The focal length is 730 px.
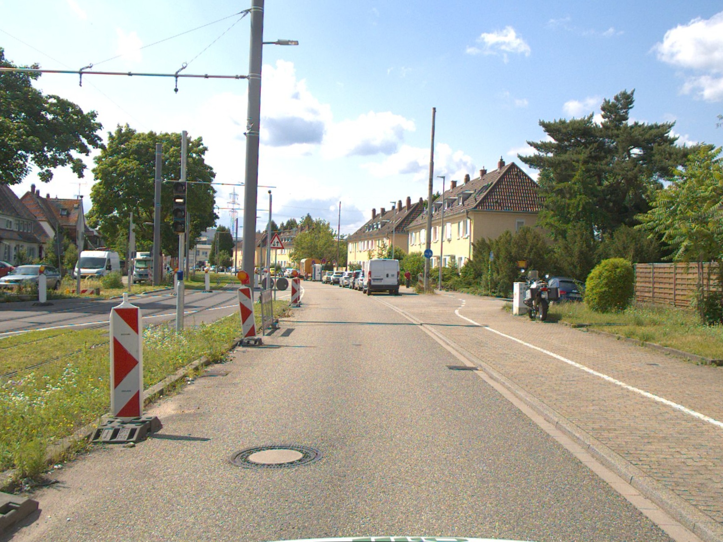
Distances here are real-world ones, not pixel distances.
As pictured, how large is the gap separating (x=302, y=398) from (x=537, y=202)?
1892 inches

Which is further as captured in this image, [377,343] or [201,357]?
[377,343]

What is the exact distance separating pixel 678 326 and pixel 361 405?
476 inches

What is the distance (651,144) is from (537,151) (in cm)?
870

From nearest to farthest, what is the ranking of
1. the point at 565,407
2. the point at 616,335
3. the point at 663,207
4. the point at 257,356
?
the point at 565,407 < the point at 257,356 < the point at 616,335 < the point at 663,207

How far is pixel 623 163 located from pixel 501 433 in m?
49.7

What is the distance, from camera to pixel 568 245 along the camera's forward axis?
157ft

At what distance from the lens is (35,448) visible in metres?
5.45

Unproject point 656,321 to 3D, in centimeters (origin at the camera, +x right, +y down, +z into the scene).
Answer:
(824, 136, 2030)

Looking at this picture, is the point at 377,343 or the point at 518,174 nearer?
the point at 377,343

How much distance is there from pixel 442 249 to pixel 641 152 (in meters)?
20.5

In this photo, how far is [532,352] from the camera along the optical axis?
14.2 m

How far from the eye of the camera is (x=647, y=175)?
50.9 m

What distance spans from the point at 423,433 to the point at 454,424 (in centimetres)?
56

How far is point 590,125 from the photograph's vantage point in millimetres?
55871

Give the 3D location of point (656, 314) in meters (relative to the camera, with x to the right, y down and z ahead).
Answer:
(8.43, 1.19, 20.73)

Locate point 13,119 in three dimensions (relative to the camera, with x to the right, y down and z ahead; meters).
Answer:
(-14.74, -6.10, 31.05)

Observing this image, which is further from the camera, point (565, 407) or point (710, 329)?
point (710, 329)

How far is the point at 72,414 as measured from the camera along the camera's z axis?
24.6 ft

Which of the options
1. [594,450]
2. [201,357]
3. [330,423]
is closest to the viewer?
[594,450]

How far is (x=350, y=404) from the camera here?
8416mm

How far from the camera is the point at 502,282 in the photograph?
4582 cm

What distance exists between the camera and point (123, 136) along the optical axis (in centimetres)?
6097
